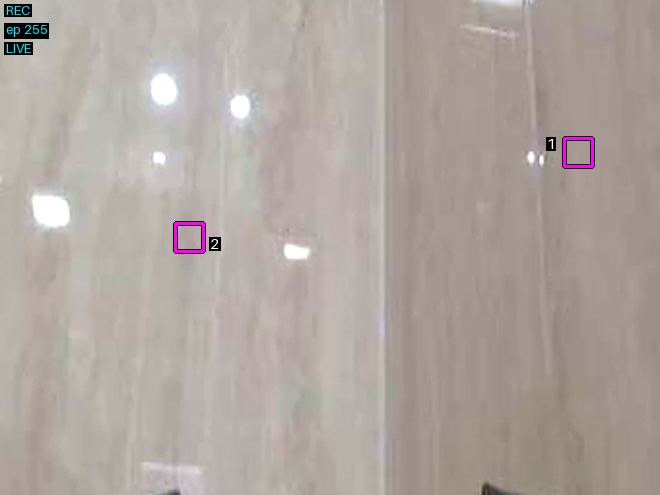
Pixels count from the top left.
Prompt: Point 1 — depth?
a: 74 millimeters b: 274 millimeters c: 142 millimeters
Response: b

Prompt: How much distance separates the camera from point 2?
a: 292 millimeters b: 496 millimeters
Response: b

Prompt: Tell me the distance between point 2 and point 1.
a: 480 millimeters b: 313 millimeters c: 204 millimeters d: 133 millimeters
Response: b

